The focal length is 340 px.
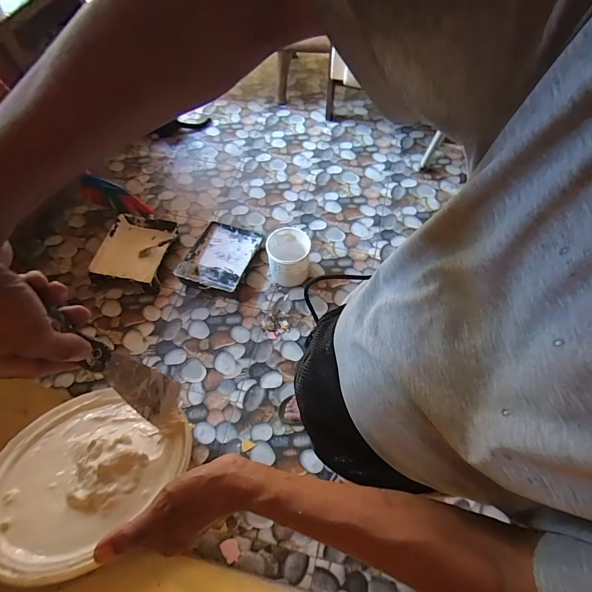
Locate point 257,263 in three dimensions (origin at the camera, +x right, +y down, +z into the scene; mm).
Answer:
(-176, -144, 1625)

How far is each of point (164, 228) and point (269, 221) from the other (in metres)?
0.51

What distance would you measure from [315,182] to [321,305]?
0.75 metres

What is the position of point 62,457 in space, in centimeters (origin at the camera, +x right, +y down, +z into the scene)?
(-23.1, 16.1, 33.8)

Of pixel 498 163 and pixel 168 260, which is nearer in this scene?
pixel 498 163

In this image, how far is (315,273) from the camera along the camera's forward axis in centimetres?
158.4

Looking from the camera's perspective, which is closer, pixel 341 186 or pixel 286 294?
pixel 286 294

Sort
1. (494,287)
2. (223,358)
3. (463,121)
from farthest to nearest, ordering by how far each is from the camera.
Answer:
(223,358) → (463,121) → (494,287)

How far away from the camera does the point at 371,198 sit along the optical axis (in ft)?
6.03

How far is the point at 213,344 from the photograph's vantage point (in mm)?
1448

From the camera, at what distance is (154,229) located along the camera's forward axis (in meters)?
1.73

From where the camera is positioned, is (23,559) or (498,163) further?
(23,559)

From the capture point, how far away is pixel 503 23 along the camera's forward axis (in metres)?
0.19

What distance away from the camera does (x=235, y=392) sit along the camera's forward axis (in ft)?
4.39

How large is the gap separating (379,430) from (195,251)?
1.46 meters

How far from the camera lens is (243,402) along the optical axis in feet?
4.33

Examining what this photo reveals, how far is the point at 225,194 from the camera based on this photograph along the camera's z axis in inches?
73.92

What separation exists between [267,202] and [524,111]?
1693mm

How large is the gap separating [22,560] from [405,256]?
395 mm

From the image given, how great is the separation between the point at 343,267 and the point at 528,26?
1435 millimetres

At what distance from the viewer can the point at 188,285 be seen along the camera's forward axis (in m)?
1.58

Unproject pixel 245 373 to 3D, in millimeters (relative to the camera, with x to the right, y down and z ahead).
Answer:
(-202, 316, 1377)

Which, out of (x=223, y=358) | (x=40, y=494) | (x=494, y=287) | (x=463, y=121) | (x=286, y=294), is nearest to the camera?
(x=494, y=287)
